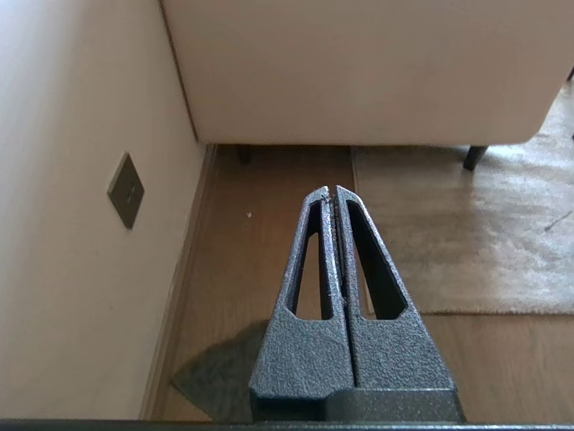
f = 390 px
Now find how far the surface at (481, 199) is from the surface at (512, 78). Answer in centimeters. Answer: approximately 32.9cm
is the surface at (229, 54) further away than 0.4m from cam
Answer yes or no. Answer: yes
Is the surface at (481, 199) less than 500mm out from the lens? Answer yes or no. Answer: no
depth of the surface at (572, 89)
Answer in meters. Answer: approximately 1.368m
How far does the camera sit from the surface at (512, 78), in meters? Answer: approximately 0.827m
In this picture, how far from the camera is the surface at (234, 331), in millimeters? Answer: approximately 819mm
